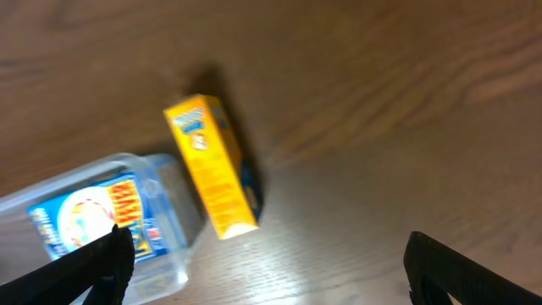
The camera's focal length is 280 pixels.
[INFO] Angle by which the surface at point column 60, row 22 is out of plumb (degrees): 90 deg
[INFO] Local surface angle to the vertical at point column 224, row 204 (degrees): 89 deg
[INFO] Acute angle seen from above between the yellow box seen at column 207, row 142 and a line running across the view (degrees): 68 deg
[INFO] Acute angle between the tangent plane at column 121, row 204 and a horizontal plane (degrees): 0 deg
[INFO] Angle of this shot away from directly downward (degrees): 8 deg
